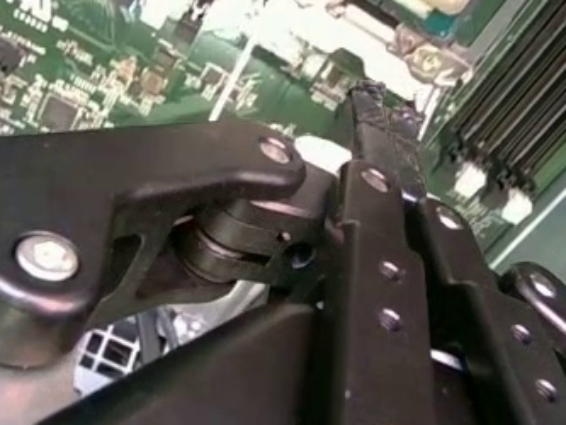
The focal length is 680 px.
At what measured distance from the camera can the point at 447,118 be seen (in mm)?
228

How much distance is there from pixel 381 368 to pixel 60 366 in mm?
35

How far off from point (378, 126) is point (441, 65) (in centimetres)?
7.2

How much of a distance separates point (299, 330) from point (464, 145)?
0.497ft

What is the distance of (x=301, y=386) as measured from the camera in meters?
0.077

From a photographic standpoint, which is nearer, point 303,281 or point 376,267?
point 376,267

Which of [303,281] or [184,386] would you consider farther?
[303,281]

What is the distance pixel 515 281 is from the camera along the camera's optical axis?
11.9 centimetres

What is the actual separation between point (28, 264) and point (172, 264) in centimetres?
4.2

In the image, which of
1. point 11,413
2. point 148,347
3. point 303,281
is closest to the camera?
point 11,413

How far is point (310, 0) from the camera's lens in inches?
8.01

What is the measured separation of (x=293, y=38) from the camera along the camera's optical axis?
0.709ft

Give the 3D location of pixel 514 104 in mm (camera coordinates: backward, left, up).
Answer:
(-220, -77, 36)

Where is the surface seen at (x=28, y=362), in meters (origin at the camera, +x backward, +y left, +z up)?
(-0.072, 0.027, -0.016)

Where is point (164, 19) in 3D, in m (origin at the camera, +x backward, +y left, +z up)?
(-0.198, 0.035, 0.057)

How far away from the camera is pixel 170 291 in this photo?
0.350 feet

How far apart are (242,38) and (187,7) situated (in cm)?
2.4

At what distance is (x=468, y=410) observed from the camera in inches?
3.41

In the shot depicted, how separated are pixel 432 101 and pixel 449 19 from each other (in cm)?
2.5

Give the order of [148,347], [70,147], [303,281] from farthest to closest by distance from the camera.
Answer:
[148,347]
[303,281]
[70,147]

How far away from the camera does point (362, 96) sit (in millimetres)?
166

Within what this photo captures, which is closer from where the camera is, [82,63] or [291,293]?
[291,293]

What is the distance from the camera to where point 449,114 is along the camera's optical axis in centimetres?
22.7
